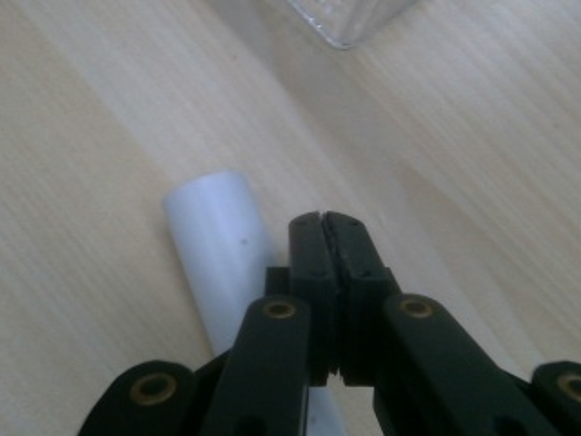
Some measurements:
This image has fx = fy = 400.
Query: Work out how far pixel (331, 149) is from the camera's viewpoint.
Result: Approximately 13.8 cm.
Query: How far is the white tube seen at (220, 246) from where the picture was taken?
Result: That's 11.2 cm.
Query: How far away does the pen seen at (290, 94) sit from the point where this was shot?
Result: There isn't a pen in this view.
